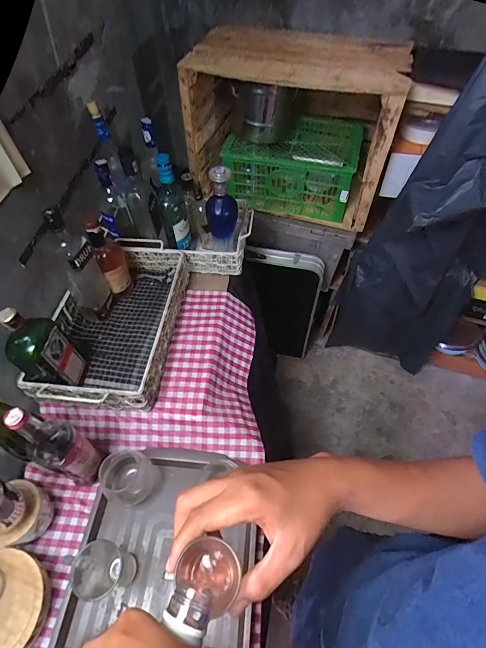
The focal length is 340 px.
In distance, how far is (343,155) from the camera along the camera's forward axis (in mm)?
1047

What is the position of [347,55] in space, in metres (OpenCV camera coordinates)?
(0.261, -0.671, 0.856)

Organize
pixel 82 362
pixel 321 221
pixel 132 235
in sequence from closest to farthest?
pixel 82 362 → pixel 132 235 → pixel 321 221

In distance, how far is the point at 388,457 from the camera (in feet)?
4.342

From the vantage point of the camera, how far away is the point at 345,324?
1.462m

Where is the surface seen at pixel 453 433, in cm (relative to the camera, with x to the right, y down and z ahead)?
(85.0, 44.2, 138.1)

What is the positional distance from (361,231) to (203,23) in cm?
87.5

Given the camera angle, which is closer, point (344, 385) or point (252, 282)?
point (252, 282)

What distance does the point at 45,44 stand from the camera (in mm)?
685

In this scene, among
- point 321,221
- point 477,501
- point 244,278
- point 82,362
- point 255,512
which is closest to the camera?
point 255,512

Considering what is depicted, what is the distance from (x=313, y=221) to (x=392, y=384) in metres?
0.829

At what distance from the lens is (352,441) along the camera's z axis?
1.379 meters

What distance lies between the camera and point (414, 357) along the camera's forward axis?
1533 mm

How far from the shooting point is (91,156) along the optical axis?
2.807ft

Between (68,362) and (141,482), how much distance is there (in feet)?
0.907

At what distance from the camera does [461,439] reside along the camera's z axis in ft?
4.470

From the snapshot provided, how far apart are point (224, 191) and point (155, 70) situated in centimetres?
84.7

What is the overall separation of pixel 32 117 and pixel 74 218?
0.240 metres

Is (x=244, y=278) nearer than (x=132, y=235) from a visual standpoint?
No

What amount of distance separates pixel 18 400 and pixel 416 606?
2.278 feet

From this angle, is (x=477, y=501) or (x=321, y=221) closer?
(x=477, y=501)

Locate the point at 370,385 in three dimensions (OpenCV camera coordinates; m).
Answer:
(0.566, 0.271, 1.518)

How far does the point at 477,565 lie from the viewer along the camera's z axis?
0.782 feet
